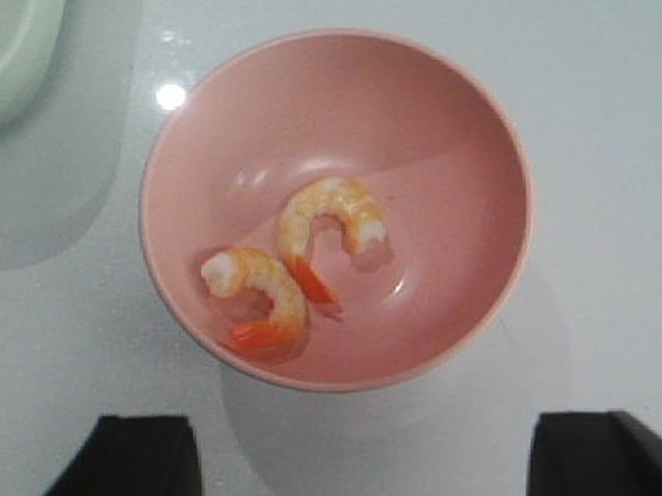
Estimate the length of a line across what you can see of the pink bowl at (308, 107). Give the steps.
Real span ≈ 13.4 cm
Opposite edges: (142, 210), (531, 210)
Span in the image = 531 - 142 = 389 px
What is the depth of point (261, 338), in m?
0.294
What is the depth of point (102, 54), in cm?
37.6
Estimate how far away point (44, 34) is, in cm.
32.2
